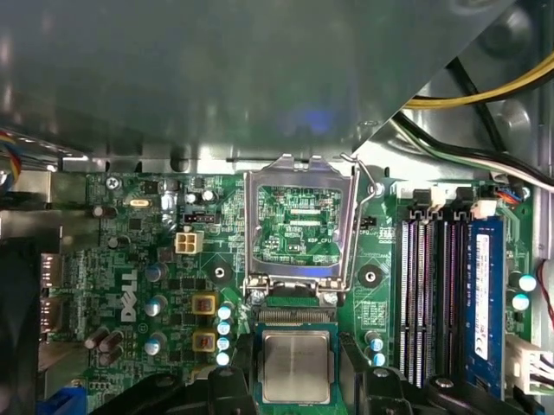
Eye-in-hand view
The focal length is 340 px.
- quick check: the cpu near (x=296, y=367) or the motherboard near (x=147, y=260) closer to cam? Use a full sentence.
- Checking the cpu near (x=296, y=367) against the motherboard near (x=147, y=260), the one with less depth is the cpu.
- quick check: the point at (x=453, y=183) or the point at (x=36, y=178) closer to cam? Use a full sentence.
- Checking the point at (x=453, y=183) against the point at (x=36, y=178), the one with less depth is the point at (x=36, y=178).
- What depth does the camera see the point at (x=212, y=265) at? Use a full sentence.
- Seen from the camera, the point at (x=212, y=265) lies at a depth of 0.173m.
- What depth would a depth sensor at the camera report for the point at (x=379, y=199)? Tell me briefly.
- The point at (x=379, y=199) appears at a camera distance of 0.171m.
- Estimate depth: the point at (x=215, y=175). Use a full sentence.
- The camera sees the point at (x=215, y=175) at a depth of 0.174m.
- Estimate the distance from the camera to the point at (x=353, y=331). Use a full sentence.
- The estimated depth of the point at (x=353, y=331) from the camera is 0.171m.
